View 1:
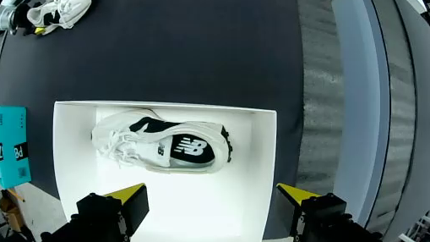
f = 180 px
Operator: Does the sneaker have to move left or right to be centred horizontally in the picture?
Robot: right
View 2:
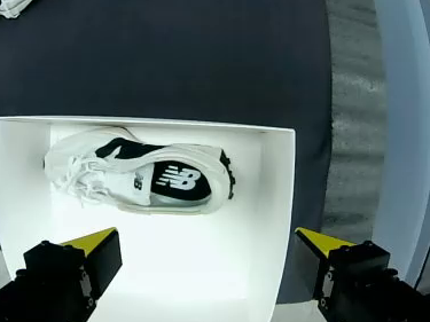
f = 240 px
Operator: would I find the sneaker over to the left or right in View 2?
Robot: left
